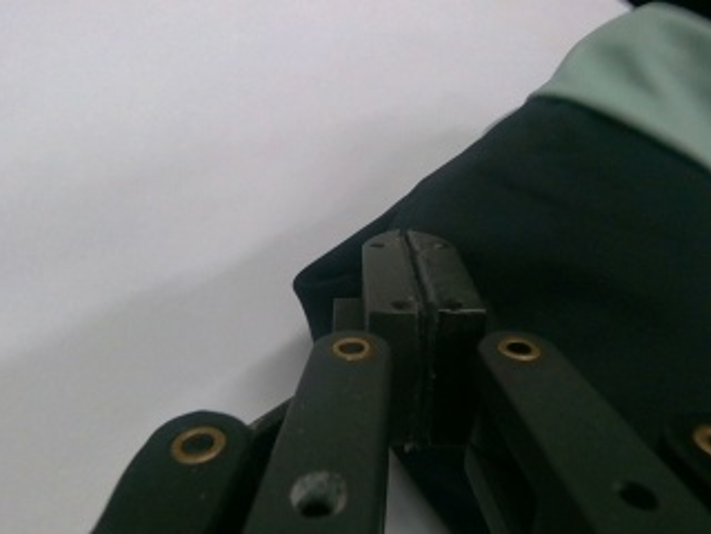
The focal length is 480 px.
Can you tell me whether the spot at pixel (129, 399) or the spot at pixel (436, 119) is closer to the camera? The spot at pixel (129, 399)
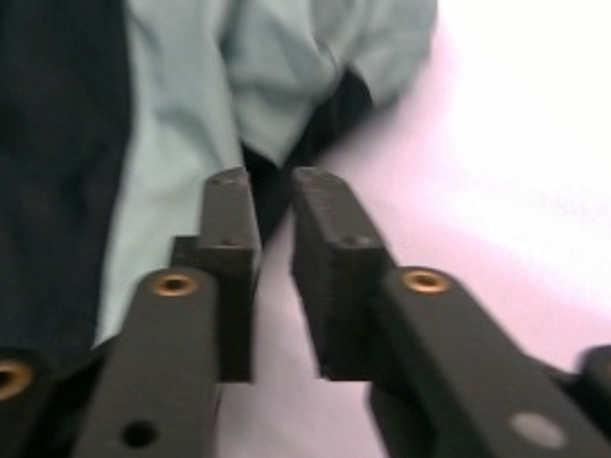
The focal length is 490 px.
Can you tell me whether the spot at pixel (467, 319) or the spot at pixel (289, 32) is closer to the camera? The spot at pixel (467, 319)
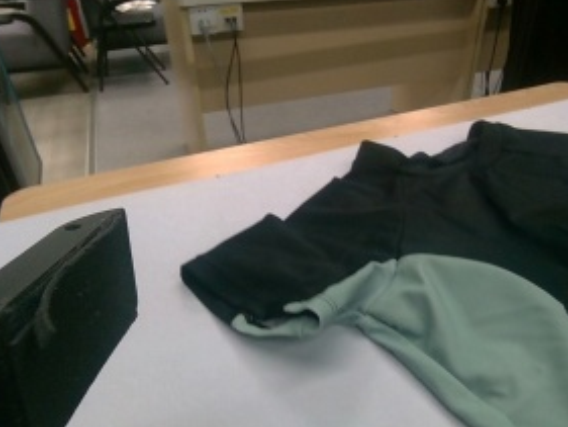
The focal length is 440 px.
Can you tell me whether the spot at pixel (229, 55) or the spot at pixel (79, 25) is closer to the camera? The spot at pixel (229, 55)
